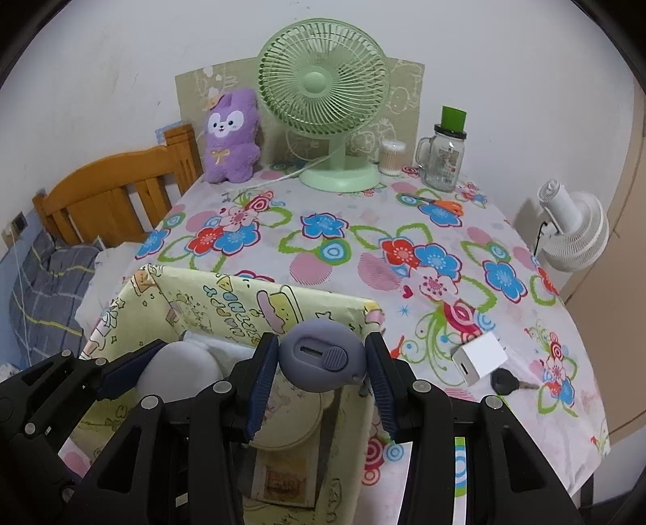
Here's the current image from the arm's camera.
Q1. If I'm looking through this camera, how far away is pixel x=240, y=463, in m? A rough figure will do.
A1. 0.13 metres or so.

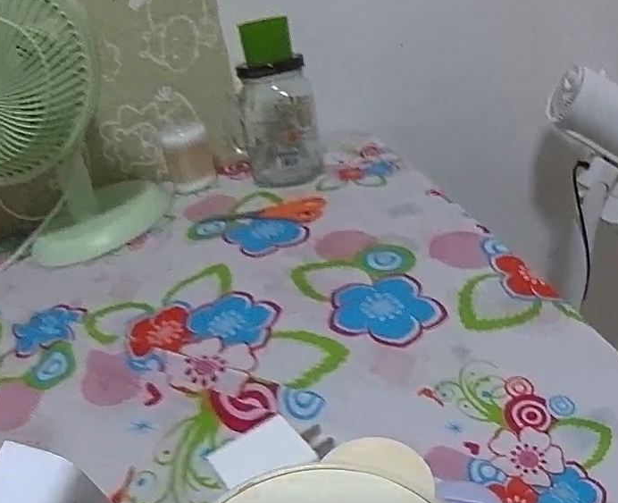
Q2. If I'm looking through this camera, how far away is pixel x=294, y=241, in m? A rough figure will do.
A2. 0.49 metres or so.

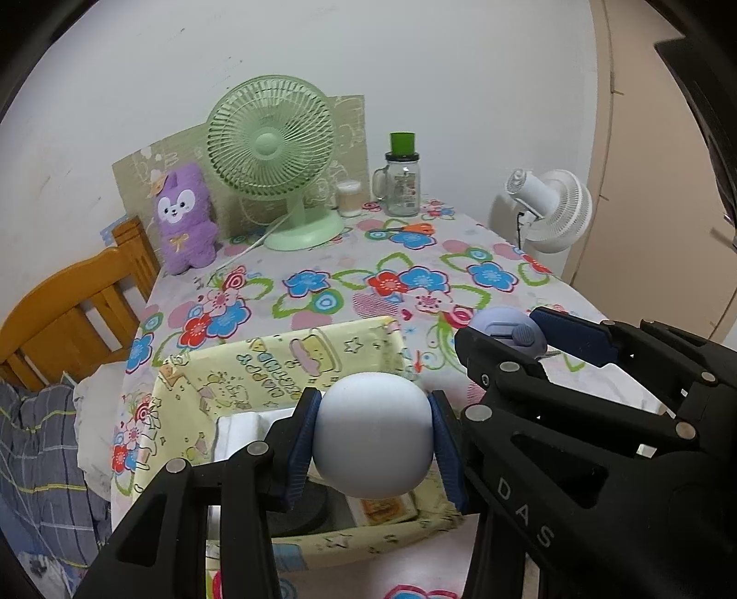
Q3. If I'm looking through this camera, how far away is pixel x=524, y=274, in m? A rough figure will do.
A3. 0.41 metres or so.

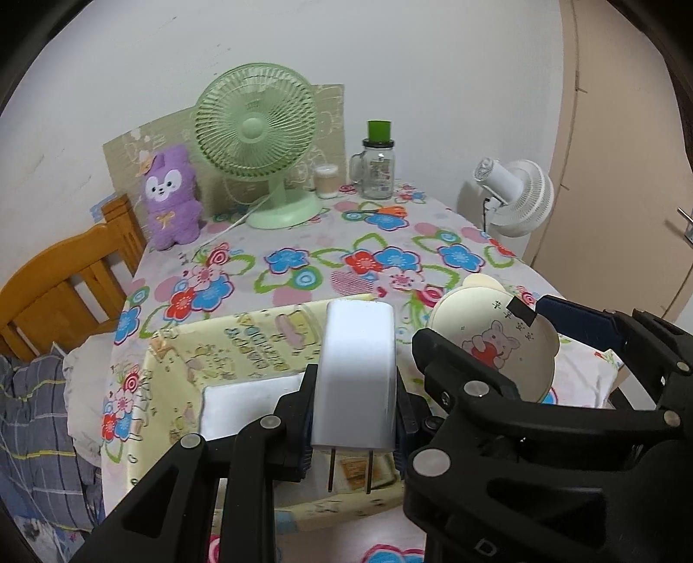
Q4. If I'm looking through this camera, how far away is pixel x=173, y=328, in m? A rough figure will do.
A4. 0.19 metres or so.

